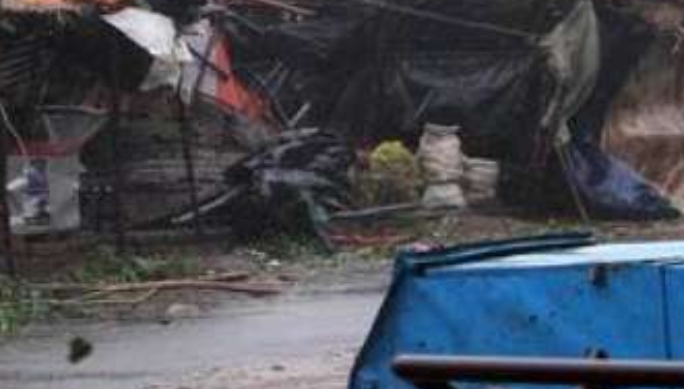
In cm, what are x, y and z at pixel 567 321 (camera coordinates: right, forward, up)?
(75, 762, -42)

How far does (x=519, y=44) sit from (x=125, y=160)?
470cm

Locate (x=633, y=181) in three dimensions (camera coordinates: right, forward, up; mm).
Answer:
(3189, 25180, 147)

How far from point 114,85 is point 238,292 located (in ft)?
10.5

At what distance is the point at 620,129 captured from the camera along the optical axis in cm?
2628

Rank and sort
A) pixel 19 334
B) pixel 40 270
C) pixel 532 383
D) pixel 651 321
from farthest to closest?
1. pixel 40 270
2. pixel 19 334
3. pixel 651 321
4. pixel 532 383

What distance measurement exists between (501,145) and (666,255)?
60.5 feet

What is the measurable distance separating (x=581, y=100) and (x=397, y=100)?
2212 mm

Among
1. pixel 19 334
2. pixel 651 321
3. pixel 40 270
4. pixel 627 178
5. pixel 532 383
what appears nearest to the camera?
pixel 532 383

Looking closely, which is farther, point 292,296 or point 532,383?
point 292,296

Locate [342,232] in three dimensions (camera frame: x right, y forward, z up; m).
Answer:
(0.00, 23.59, -0.40)

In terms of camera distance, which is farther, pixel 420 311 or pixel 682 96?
pixel 682 96

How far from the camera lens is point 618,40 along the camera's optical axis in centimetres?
2566

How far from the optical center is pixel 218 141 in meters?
25.2

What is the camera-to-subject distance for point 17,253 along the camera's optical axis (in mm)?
21279

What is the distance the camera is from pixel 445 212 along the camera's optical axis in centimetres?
2488

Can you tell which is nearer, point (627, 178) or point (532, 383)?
point (532, 383)

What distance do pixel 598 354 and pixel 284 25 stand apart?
73.0 feet

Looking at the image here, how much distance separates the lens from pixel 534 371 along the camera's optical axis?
3.47 m

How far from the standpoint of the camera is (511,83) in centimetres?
2553

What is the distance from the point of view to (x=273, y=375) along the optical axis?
13058mm

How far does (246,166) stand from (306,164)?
0.64 meters

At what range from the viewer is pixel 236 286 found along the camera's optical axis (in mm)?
19093
